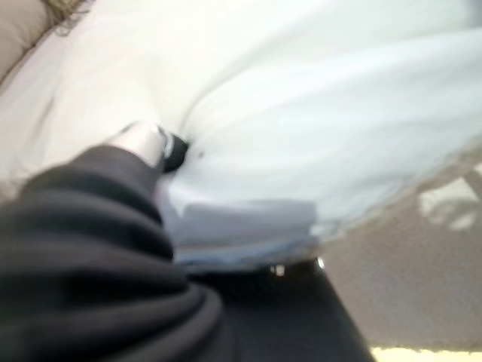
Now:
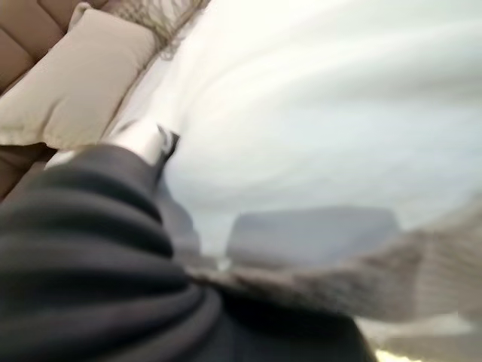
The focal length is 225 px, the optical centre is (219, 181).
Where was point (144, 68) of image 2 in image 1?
[33, 46]
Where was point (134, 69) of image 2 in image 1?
[17, 47]
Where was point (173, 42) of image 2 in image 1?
[72, 16]
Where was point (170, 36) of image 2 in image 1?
[68, 9]
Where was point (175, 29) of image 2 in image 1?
[74, 1]
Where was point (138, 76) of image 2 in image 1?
[23, 55]
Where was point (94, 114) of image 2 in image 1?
out of view
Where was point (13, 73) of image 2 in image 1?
out of view
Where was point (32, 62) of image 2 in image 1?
out of view
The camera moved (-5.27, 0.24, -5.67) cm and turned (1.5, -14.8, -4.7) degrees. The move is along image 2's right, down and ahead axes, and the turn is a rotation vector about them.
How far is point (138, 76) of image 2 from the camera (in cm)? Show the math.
In image 1: (23, 55)
Lens distortion: small
With the camera's turn undone = (23, 55) rotated by (-1.5, 14.8, 4.7) degrees = (118, 70)
Parallax in x = 118 - 138 = -20 px
Pixels from centre = 118 - 219 = -101 px
Depth = (focal length · move right - pixels from centre · move ahead) / parallax = (225 · (-5.27) - (-101) · (-5.67)) / (-20) = (-1185.75 - 572.67) / (-20) = -1758.42 / (-20) = 87.9 cm
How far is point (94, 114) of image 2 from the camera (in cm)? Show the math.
In image 1: out of view, so can't triangulate
Depth ≈ 74.1 cm
